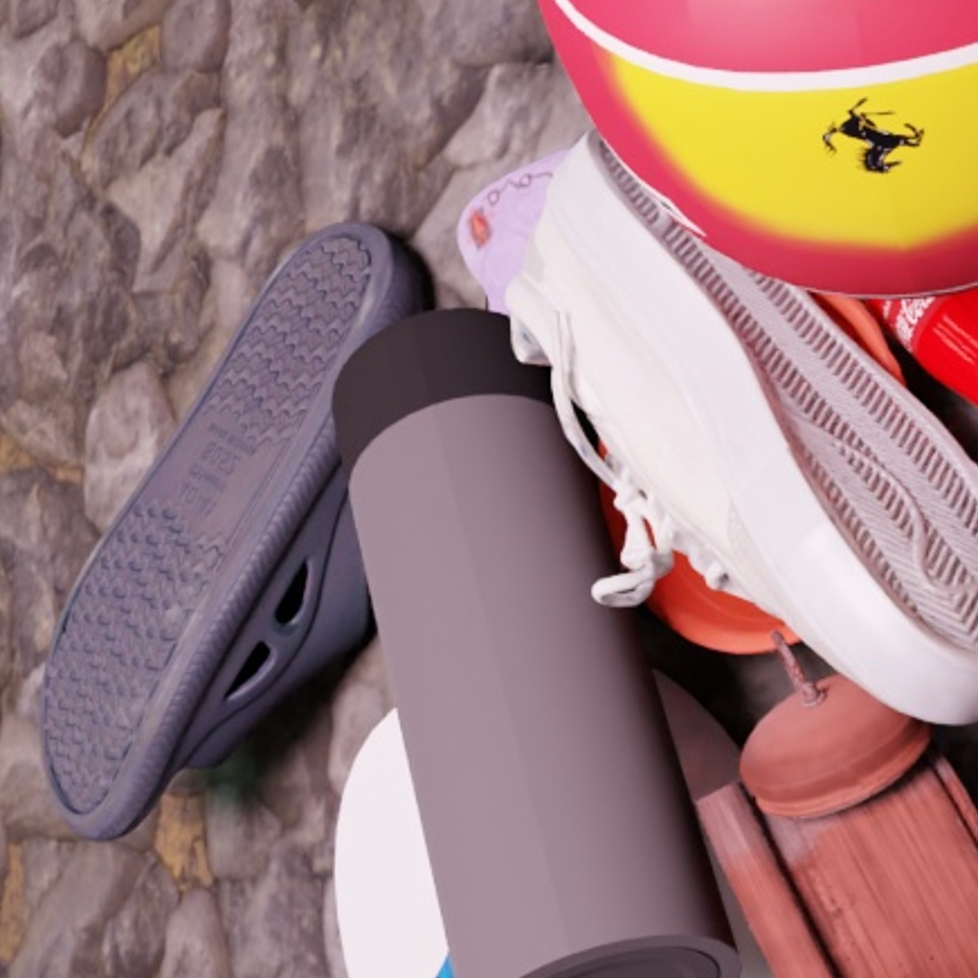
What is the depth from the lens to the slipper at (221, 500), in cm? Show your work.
Edges: (424, 274), (69, 828)
True size across the line of sight ≈ 27.0 cm
Size in pixels = sqrt((424 - 69)^2 + (828 - 274)^2) = 658 px
Focal length ≈ 2060 px
Depth = focal length * true size / size in pixels = 2060 * 27.0 / 658 = 84.5 cm
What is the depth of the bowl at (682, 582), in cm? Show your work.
Edges: (647, 605), (902, 375)
True size across the line of sight ≈ 11.5 cm
Size in pixels = sqrt((902 - 647)^2 + (605 - 375)^2) = 343 px
Depth = focal length * true size / size in pixels = 2060 * 11.5 / 343 = 69.1 cm
